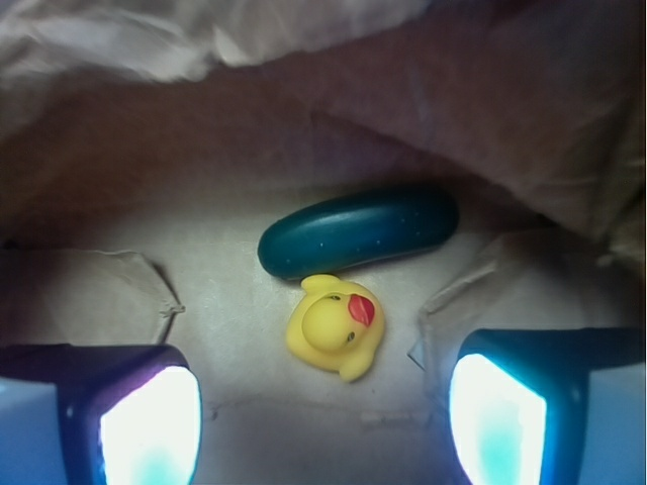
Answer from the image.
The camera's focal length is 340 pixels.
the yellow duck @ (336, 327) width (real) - 32 mm
